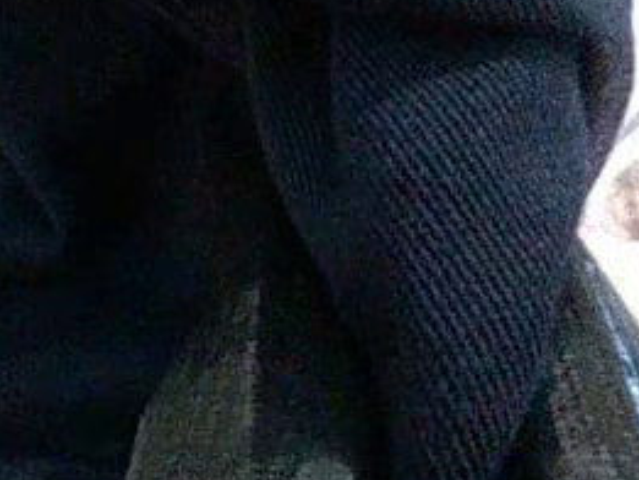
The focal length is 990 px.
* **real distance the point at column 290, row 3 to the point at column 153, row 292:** 4 cm
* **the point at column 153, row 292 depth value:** 10 cm
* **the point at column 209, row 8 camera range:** 7 cm
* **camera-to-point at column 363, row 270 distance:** 6 cm
